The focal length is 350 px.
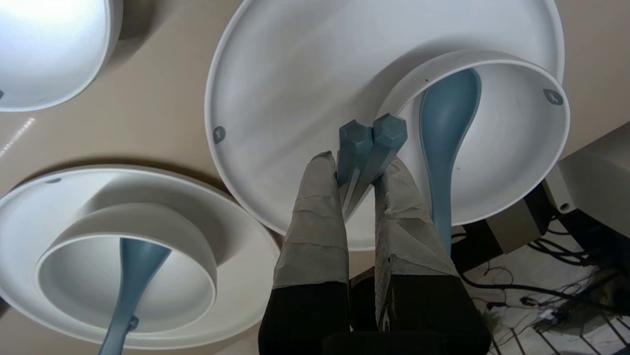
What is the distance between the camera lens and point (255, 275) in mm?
338

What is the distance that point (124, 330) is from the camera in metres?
0.265

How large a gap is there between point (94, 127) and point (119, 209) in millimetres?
59

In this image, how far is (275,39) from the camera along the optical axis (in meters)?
0.212

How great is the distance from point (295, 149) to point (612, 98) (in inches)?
9.93

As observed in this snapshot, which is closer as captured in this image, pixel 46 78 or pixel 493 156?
pixel 46 78

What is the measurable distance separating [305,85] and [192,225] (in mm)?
128

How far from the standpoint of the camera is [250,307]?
0.365m

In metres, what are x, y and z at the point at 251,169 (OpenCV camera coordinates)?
(-0.047, -0.006, 0.264)

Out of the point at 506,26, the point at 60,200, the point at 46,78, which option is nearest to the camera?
the point at 46,78

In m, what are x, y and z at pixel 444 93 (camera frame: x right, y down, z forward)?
(0.081, -0.052, 0.218)

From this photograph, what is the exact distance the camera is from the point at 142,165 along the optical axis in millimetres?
262

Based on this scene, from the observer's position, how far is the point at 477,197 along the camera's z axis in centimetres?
24.3

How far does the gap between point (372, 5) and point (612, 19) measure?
0.561 ft

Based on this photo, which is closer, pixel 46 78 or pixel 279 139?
pixel 46 78

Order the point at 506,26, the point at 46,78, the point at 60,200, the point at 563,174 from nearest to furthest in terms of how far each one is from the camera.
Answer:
the point at 46,78 → the point at 506,26 → the point at 60,200 → the point at 563,174

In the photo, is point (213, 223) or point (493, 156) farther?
point (213, 223)

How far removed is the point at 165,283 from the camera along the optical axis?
0.292m

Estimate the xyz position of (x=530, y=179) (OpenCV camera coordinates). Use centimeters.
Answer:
(14.1, 0.1, 22.7)

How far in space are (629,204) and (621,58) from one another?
130mm

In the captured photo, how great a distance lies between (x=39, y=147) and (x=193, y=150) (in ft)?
0.333

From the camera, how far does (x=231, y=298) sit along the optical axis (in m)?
0.358

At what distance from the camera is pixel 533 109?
21.3cm
